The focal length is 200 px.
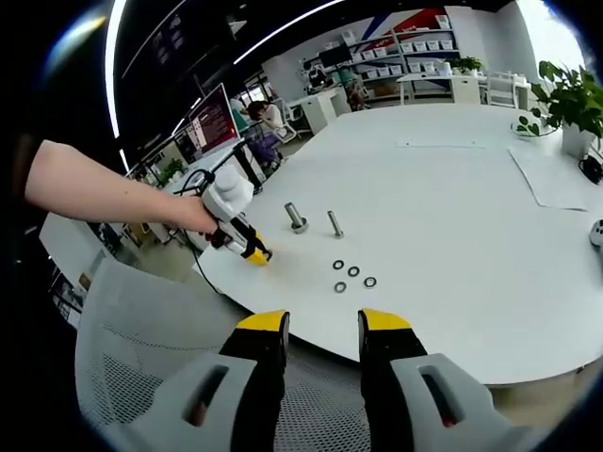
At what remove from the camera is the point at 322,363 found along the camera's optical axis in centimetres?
20.6

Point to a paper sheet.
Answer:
(552, 180)

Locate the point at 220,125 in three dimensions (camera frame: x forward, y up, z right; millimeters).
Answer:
(710, 416, -401)

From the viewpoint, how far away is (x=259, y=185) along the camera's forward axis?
70.1 cm

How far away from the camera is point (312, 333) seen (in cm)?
24.5

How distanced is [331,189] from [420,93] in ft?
15.994

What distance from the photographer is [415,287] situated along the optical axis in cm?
23.5

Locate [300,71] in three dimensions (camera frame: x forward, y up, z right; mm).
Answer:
(4072, 3978, -339)

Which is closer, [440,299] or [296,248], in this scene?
[440,299]

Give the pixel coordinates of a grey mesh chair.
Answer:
(141, 330)

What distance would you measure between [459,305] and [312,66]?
18.230 feet

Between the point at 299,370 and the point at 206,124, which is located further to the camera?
the point at 206,124

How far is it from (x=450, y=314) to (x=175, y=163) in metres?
3.093

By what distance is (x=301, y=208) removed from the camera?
48.4 cm

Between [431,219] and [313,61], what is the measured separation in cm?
541.5

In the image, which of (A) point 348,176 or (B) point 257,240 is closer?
(B) point 257,240

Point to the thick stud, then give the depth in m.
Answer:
[297, 217], 0.407 m

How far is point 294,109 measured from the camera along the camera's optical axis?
12.638 feet

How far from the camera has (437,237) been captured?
0.900 feet

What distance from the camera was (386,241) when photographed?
31.5 cm

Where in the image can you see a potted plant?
(566, 104)
